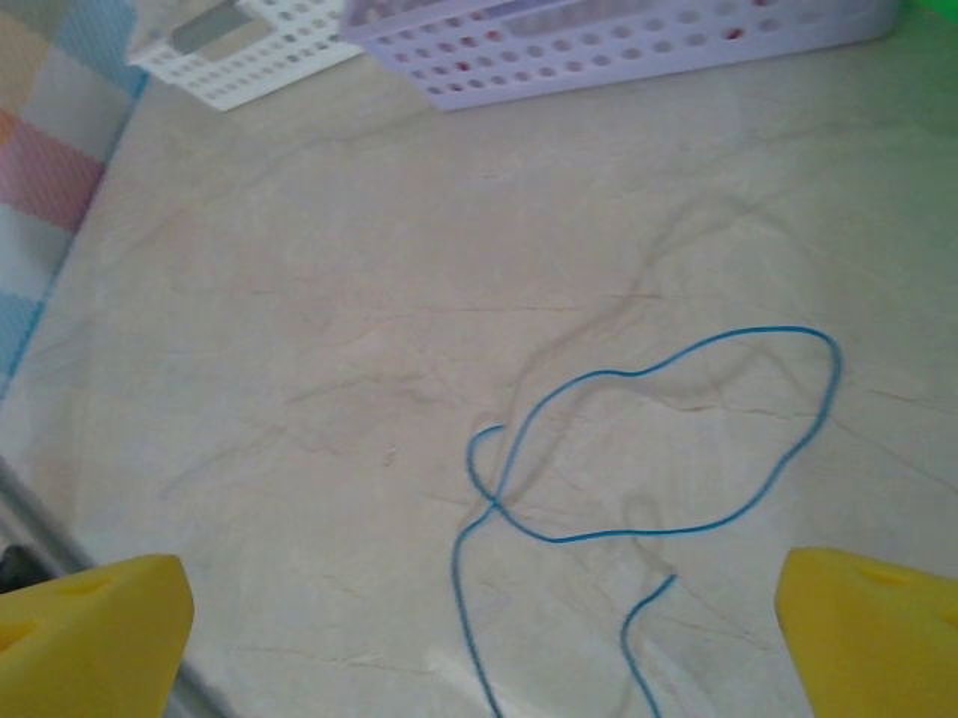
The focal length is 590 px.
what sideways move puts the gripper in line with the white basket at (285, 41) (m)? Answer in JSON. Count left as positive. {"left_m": 0.138}
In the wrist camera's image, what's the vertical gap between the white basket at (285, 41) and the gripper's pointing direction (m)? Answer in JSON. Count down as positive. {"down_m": -0.094}
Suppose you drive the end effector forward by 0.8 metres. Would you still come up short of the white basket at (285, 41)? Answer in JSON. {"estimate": false}
